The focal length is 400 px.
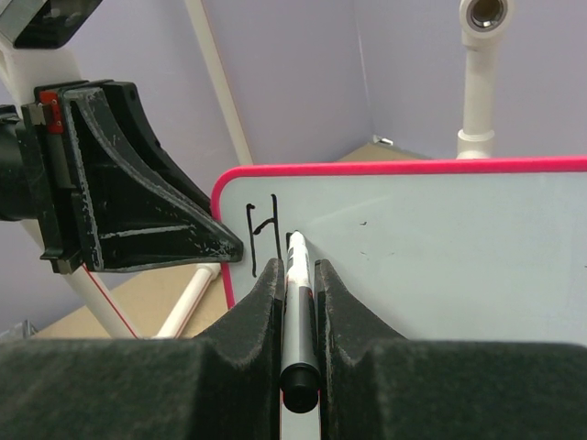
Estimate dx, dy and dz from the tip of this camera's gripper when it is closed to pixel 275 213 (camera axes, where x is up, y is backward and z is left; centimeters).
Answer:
(3.2, -8.1, 1.3)

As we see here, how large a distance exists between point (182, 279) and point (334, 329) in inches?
22.43

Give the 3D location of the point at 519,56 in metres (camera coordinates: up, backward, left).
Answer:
(0.223, -0.532, -0.308)

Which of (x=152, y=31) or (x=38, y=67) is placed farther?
(x=152, y=31)

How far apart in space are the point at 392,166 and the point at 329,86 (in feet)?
2.05

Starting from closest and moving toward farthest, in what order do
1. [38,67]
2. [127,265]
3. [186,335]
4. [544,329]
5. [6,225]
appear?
[544,329], [38,67], [127,265], [186,335], [6,225]

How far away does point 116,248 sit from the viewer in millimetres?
231

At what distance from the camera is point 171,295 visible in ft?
1.97

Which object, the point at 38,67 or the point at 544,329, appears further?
the point at 38,67

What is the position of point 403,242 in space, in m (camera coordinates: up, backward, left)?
(-0.011, -0.200, -0.055)

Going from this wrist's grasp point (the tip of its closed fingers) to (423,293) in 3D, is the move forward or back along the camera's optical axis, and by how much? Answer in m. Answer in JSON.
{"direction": "forward", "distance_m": 0.055}

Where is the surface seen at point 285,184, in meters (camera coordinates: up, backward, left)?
(0.019, -0.221, 0.004)

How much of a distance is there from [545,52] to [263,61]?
0.42 m

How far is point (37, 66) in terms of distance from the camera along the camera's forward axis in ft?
0.66

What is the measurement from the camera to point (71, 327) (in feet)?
1.98

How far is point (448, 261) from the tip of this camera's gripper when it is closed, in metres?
0.09

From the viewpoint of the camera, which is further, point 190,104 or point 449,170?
point 190,104

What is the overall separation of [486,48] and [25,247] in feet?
2.10

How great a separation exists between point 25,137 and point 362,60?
2.335 feet

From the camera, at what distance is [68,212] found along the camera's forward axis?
0.22m

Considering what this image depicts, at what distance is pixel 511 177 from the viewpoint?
0.557ft

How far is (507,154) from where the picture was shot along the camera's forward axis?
0.62 metres

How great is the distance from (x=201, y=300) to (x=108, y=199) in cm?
37.3

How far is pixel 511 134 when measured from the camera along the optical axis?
0.60m

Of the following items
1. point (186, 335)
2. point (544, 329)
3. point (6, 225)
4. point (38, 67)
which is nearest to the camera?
point (544, 329)

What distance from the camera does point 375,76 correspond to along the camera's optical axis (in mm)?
784

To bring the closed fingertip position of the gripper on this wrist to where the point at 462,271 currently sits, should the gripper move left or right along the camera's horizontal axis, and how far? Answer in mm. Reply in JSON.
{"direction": "right", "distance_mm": 79}
